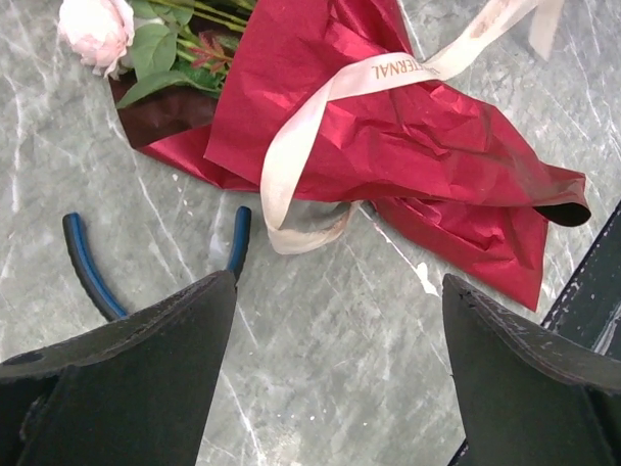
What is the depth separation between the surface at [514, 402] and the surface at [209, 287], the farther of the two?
5.1 cm
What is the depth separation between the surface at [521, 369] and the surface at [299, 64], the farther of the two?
23.7 cm
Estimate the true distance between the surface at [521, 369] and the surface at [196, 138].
28.7 cm
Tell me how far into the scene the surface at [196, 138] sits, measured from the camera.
32.1 cm
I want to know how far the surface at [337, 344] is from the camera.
35.4 cm
